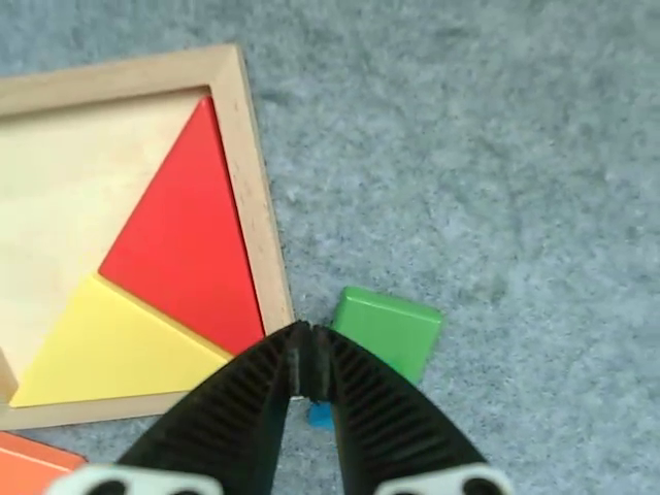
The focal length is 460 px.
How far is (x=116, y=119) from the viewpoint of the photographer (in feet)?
0.458

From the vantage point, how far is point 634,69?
135mm

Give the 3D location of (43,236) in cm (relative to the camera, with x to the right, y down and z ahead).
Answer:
(-9.9, -0.4, 15.5)

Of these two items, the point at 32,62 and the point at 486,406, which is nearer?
the point at 32,62

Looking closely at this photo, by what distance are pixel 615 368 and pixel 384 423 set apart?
125 mm

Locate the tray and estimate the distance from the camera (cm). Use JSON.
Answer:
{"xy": [253, 187], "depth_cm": 14.1}

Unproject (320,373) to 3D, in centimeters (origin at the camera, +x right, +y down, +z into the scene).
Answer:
(-0.5, 3.1, 11.4)

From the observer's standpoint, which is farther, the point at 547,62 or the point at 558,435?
the point at 558,435

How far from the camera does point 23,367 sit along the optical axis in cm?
17.3

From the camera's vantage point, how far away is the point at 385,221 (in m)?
0.154

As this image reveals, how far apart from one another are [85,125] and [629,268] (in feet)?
0.593

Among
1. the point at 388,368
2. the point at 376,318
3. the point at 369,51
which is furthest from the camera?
the point at 376,318

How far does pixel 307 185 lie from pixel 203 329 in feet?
0.200

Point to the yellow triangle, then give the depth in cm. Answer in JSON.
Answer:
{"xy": [113, 351], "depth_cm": 16.3}

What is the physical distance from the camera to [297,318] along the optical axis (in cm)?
16.8

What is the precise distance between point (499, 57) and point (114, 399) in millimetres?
174

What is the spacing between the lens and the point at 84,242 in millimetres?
155

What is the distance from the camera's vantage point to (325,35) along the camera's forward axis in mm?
134

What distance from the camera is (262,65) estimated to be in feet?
0.449
